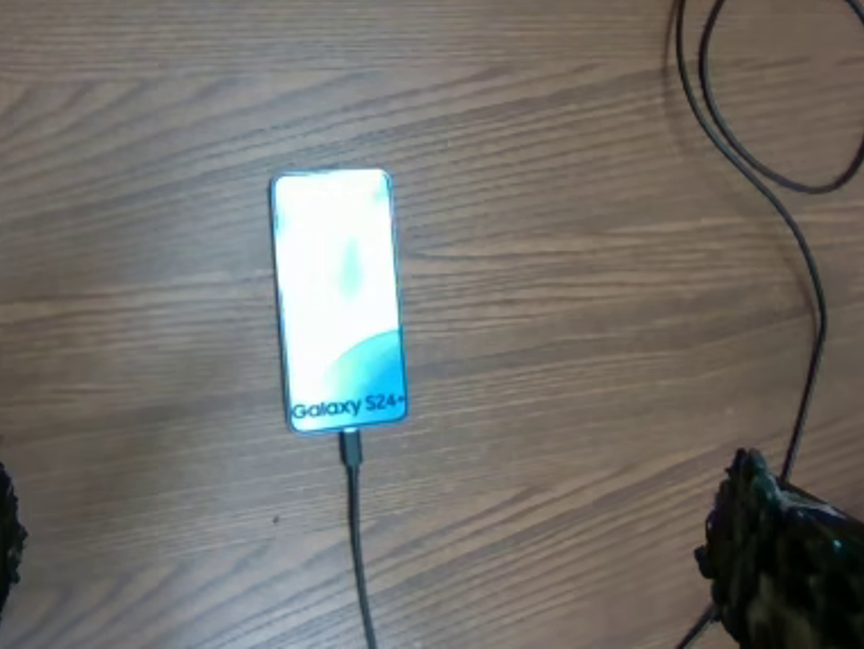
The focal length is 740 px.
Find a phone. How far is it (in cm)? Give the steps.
Position in the image: (333, 206)
Endpoints: (330, 170), (348, 429)
Size in the image = √((348 - 330)² + (429 - 170)²) = 260 px
Physical size ≈ 15.9 cm
Depth = focal length · physical size / size in the image = 740 · 15.9 / 260 = 45.3 cm
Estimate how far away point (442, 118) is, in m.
0.490
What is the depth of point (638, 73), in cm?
53.5
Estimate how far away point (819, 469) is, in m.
0.553
